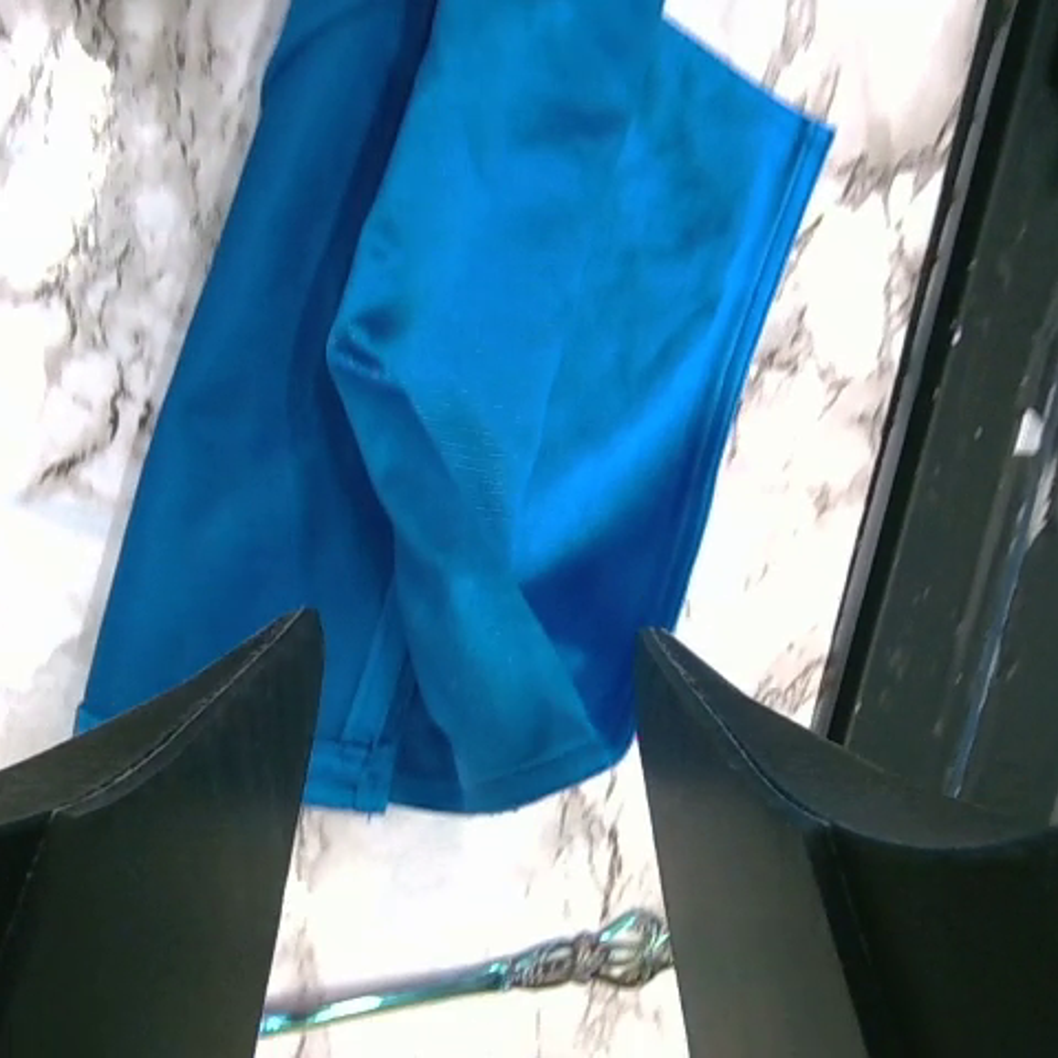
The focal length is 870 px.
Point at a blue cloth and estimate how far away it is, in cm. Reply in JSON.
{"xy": [450, 406], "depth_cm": 20.8}
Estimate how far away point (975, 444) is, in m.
0.318
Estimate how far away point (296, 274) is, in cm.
20.1
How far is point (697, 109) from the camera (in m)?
0.248
